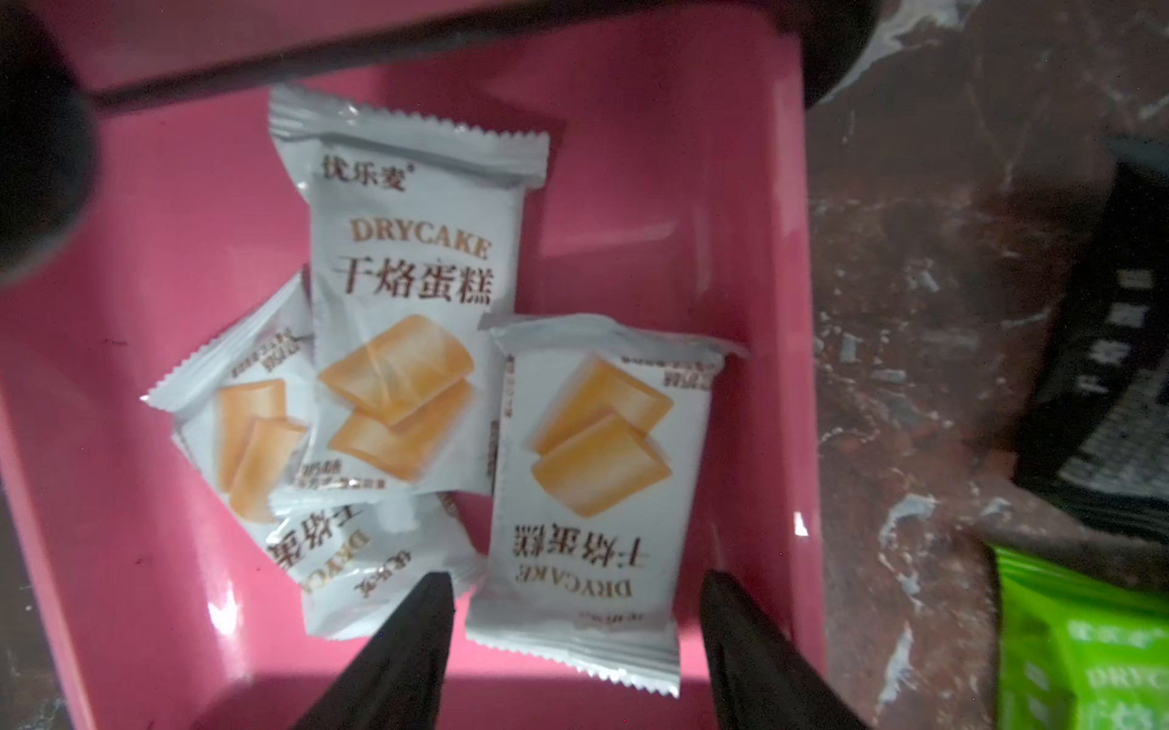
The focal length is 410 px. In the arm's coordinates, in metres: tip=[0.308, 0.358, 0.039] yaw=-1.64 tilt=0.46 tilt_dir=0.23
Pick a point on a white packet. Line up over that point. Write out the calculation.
White packet: at (594, 481)
Spot straight below the gripper: (577, 593)
Error right in the picture ≈ 0.005 m
Error up in the picture ≈ 0.027 m
Picture right, in the arm's axes = (cos(yaw), sin(yaw)) = (cos(-1.64), sin(-1.64)) = (-0.069, -0.998)
Picture up, in the arm's axes = (-sin(yaw), cos(yaw)) = (0.998, -0.069)
Move = error right × picture right + error up × picture up = 0.005 × (-0.069, -0.998) + 0.027 × (0.998, -0.069) = (0.027, -0.007) m
New position = tip + move = (0.308, 0.358) + (0.027, -0.007) = (0.335, 0.351) m
Distance to move = √(0.027² + (-0.007)²) = 0.028 m
Lined up already (within 0.02 m)? 0.028 ≥ 0.02, so no
